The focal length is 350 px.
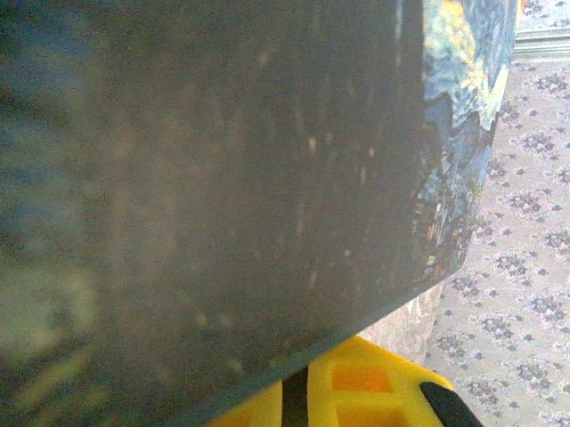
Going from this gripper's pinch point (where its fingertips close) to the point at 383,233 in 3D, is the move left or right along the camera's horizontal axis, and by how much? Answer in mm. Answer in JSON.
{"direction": "right", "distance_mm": 17}

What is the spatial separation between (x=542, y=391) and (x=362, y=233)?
2.334 ft

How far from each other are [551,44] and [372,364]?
81.9 cm

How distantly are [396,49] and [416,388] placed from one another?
0.06 metres

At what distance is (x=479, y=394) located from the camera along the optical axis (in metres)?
0.61

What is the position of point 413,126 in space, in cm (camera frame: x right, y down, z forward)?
(2.4, -1.7, 6.8)

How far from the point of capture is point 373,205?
6.4 centimetres

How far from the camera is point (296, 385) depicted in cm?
6.3

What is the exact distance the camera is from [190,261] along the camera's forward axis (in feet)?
0.13

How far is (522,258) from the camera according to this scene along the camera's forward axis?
0.62 m

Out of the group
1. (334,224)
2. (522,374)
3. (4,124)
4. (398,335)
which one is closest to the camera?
(4,124)

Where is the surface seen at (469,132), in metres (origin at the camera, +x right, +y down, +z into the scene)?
(0.048, -0.022, 0.092)

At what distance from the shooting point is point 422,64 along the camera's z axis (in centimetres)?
6.4

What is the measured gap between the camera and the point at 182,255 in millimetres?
40

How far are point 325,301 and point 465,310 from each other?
2.262 ft

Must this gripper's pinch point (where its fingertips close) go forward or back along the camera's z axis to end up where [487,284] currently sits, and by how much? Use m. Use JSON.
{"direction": "forward", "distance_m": 0.545}

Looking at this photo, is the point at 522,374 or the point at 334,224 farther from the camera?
the point at 522,374

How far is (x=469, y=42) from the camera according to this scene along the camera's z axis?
0.250 feet

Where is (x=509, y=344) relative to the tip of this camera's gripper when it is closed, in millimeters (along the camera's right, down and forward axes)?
(384, 194, 511)

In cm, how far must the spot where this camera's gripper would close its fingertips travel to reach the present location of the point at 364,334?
22.0

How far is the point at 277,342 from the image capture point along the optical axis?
0.175 ft

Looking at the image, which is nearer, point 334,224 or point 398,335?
point 334,224

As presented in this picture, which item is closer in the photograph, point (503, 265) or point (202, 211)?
point (202, 211)

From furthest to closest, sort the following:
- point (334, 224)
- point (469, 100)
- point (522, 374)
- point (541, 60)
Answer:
point (541, 60), point (522, 374), point (469, 100), point (334, 224)

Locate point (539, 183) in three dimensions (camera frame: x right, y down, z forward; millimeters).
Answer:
(454, -55, 628)

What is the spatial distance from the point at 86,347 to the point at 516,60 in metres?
0.86

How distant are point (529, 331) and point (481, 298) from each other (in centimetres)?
8.7
